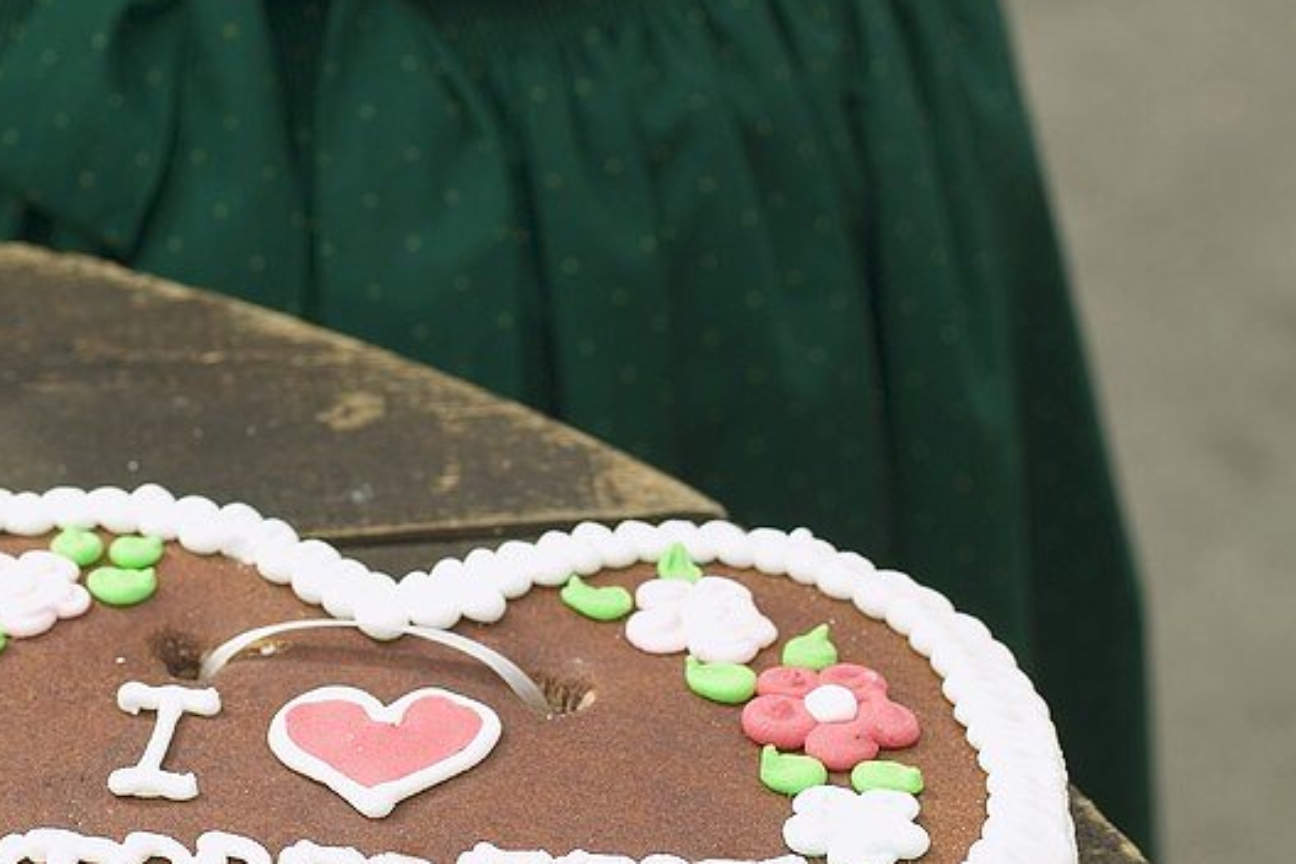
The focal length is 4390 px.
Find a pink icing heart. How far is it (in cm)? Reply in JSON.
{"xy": [381, 740], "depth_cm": 98.1}
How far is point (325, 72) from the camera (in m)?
1.402
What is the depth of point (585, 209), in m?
1.426
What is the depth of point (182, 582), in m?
1.048
